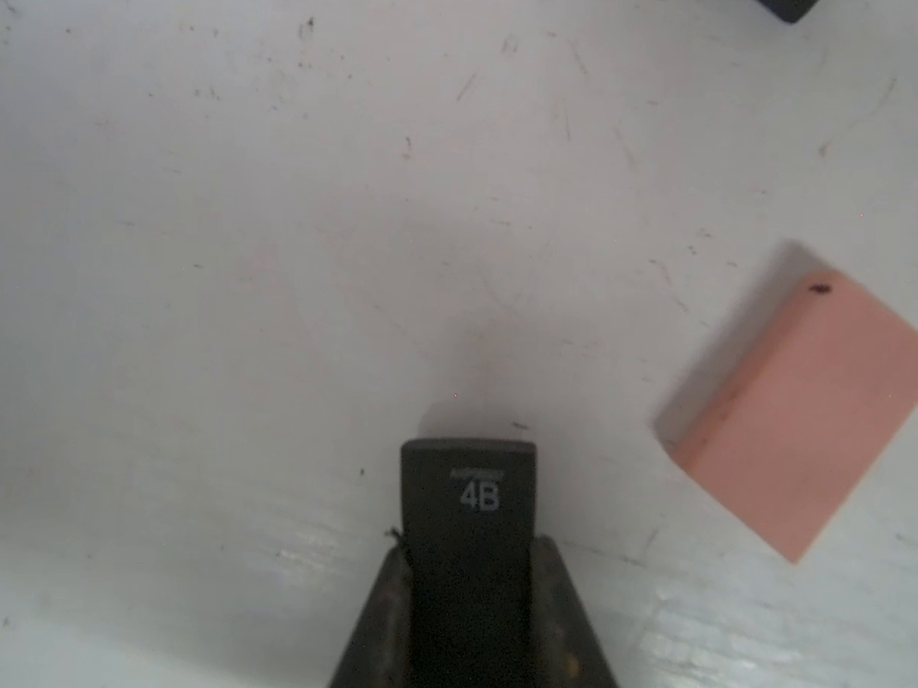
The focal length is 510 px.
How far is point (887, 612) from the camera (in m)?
0.096
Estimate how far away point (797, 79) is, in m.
0.101
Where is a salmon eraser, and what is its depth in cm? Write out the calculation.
Position in the image: (839, 370)
Edge pixels: (731, 511), (887, 307)
Size in pixels = √((887 - 731)² + (511 - 307)²) = 257 px
True size ≈ 4.3 cm
Depth = focal length · true size / size in pixels = 510 · 4.3 / 257 = 8.5 cm
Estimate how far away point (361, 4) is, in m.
0.109
